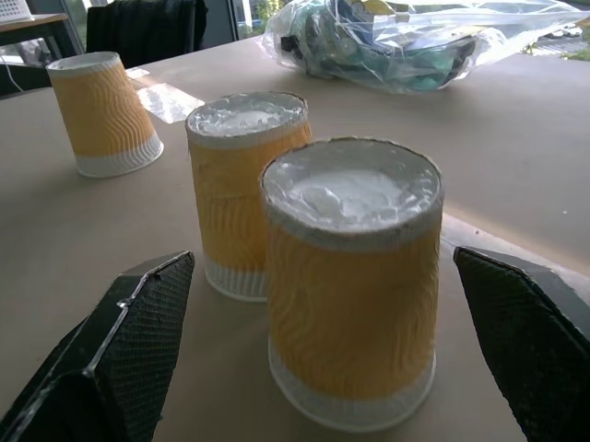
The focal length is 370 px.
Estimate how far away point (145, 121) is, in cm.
30.7
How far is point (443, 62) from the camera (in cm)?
36.1
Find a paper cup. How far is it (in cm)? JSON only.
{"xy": [115, 142], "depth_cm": 28.9}
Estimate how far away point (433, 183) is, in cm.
10.3
